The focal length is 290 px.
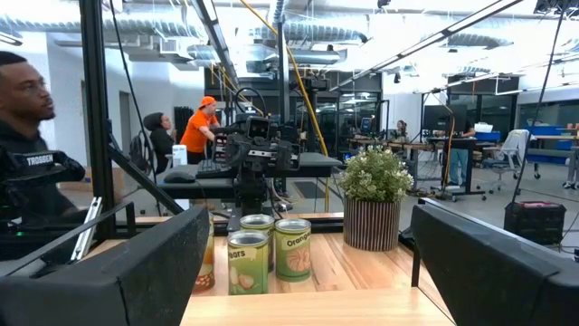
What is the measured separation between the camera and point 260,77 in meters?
5.006

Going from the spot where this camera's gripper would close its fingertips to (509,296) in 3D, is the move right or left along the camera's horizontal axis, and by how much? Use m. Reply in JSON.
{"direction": "right", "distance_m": 0.041}

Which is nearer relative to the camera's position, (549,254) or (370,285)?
(549,254)

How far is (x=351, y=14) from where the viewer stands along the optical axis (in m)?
4.321

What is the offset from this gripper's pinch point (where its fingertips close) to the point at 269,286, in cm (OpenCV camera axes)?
(-4.3, 19.4, 40.1)

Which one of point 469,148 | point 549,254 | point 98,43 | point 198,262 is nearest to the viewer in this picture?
point 549,254

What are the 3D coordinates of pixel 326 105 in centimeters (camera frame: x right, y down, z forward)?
(64.6, -98.8, 491.8)

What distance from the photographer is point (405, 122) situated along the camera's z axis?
479.0 cm

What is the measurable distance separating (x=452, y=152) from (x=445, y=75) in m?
1.506

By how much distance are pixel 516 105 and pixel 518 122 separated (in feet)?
0.933

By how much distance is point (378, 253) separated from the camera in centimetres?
65.1

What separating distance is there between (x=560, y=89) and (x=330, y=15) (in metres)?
3.815

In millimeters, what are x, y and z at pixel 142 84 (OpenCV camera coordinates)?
(-2383, -1313, 4801)

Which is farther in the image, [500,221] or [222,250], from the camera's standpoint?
[500,221]

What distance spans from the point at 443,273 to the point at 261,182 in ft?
2.191

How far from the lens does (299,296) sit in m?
0.408

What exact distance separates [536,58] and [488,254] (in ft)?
19.332

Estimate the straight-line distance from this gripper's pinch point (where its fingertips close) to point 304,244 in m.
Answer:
0.437

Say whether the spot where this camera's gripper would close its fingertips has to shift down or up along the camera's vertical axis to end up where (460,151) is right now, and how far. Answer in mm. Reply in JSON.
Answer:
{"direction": "up", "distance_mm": 188}

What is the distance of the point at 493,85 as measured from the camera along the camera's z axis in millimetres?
4744

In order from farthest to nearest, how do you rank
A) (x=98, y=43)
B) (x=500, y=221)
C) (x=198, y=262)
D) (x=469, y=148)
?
(x=469, y=148)
(x=500, y=221)
(x=98, y=43)
(x=198, y=262)

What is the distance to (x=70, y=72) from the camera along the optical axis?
14.799 ft

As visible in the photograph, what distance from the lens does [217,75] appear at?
491.9cm

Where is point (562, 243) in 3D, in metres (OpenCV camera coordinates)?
(2.396, 0.683, 2.538)

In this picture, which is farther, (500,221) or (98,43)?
(500,221)

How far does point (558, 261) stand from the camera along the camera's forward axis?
6.4 centimetres

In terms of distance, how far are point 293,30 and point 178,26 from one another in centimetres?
159.9
